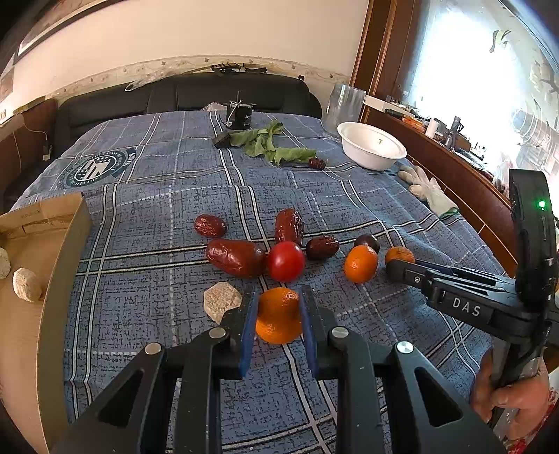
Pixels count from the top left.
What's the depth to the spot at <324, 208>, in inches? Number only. 9.3
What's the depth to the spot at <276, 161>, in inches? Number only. 12.2
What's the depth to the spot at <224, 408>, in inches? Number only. 3.6
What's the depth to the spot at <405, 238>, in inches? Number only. 8.8
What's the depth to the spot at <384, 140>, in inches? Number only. 15.7
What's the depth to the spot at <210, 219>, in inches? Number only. 7.2
